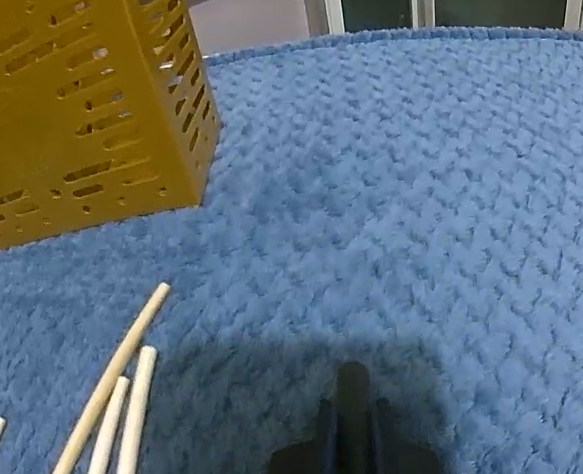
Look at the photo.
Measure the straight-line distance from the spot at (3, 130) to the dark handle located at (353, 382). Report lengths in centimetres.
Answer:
18.7
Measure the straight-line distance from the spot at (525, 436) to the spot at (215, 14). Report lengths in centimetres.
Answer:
112.6
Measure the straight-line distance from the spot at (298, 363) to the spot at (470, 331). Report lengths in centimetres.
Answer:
5.7
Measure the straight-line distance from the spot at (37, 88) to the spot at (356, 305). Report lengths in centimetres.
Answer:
15.9
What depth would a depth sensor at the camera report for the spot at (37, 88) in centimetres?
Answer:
15.6
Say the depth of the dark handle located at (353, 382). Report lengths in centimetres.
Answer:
12.3
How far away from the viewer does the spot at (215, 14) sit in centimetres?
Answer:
99.9
